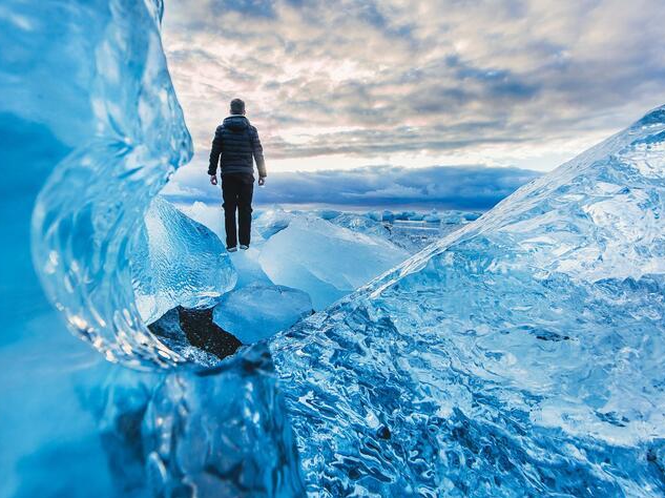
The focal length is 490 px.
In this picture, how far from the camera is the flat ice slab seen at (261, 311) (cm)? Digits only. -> 373
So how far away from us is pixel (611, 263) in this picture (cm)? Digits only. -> 240
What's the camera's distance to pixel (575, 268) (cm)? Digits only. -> 240
